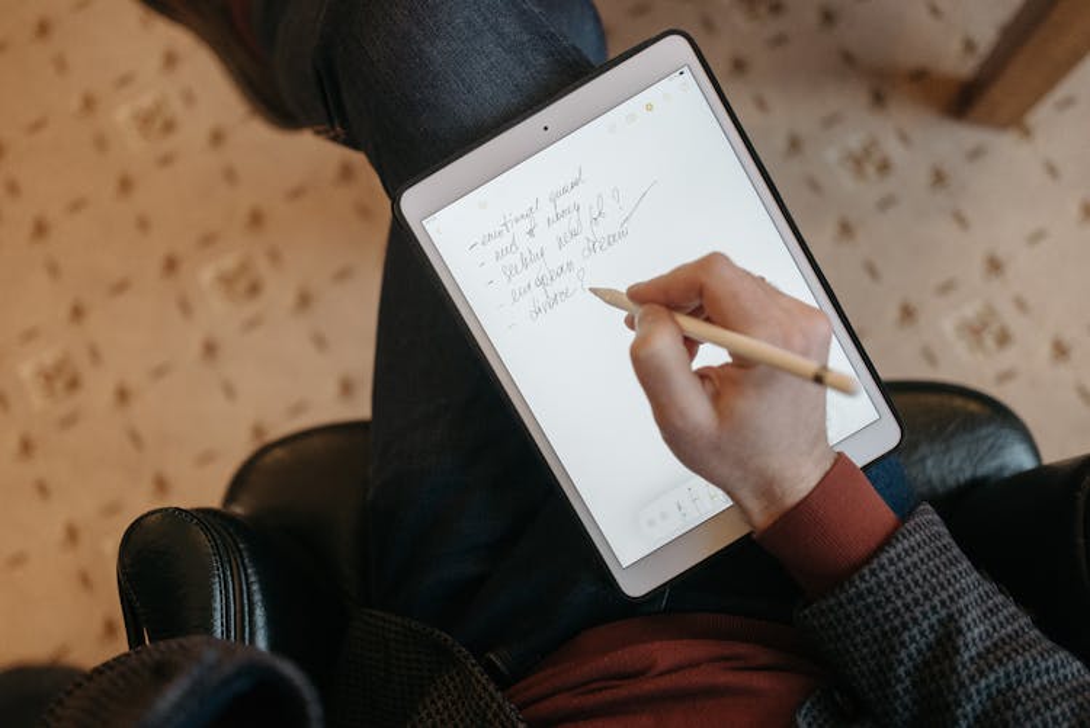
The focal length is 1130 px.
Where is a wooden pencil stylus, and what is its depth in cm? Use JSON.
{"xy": [744, 346], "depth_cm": 51.5}
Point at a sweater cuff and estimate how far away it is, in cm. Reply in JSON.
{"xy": [830, 529], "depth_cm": 59.3}
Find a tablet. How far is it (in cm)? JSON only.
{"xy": [618, 233], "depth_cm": 66.8}
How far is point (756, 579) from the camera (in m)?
0.702
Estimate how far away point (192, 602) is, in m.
0.627
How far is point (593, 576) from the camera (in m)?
0.689
